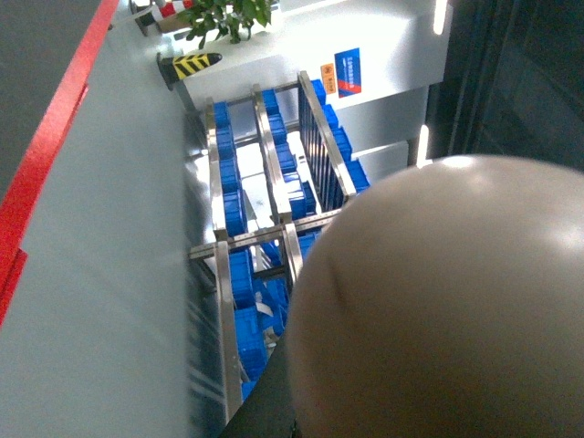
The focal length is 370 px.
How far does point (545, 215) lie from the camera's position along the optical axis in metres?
0.072

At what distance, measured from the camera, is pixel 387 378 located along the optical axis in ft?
0.234

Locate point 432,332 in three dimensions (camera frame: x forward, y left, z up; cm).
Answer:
(6.9, -2.5, -2.0)

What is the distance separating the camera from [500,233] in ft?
0.236

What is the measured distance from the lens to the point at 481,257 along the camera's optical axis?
0.071m

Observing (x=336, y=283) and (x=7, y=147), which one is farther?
(x=7, y=147)

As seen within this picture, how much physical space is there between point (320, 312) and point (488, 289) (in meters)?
0.036

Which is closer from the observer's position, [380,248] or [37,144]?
[380,248]

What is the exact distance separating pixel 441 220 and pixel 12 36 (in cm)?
43.6

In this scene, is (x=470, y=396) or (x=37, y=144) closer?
(x=470, y=396)

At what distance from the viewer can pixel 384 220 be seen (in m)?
0.083

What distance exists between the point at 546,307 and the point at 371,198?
0.140ft

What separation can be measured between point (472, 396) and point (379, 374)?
0.055 ft

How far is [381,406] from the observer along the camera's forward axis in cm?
7.1

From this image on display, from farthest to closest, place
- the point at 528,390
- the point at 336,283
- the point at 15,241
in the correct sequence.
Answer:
the point at 15,241 → the point at 336,283 → the point at 528,390

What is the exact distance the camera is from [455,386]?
6.6cm

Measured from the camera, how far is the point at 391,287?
0.246 ft

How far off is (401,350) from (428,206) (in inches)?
1.23

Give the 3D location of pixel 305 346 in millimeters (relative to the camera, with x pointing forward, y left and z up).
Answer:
(87, -1, -28)

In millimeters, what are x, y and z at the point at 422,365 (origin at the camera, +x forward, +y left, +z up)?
(68, -23, -26)

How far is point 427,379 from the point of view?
2.66 inches

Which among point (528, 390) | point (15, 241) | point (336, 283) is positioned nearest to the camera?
point (528, 390)

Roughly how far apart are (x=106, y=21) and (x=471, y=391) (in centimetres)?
68.5
